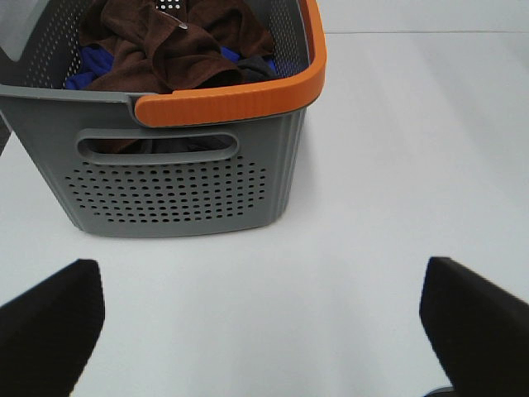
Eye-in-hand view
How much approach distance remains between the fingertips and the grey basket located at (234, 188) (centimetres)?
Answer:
23.9 centimetres
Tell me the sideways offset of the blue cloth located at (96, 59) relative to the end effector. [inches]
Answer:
left: 7.2 inches
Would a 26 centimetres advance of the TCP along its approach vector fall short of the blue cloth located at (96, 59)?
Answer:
yep
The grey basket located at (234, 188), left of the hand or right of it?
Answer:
left
